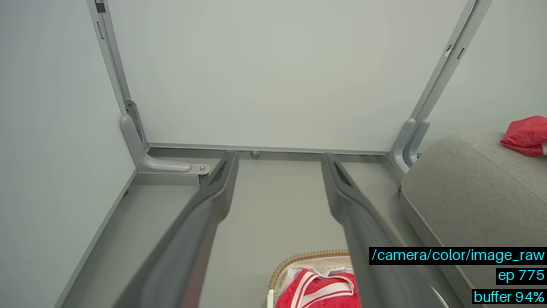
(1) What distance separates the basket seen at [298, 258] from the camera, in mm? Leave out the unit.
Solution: 381
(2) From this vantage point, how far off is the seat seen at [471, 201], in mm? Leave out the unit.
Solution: 421
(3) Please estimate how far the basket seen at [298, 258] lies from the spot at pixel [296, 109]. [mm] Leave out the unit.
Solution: 448
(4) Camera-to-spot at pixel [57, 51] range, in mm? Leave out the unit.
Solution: 311
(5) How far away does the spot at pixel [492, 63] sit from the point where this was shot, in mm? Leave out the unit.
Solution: 657
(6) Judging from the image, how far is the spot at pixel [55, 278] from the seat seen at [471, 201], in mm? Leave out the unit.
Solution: 797
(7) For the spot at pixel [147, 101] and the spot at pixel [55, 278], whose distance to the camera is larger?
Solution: spot at pixel [147, 101]
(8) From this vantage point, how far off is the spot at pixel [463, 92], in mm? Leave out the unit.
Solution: 713
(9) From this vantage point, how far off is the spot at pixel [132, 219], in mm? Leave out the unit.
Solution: 560
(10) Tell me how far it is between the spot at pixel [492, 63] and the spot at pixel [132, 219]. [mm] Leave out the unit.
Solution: 1216
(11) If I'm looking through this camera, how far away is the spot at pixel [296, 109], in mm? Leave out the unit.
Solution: 686
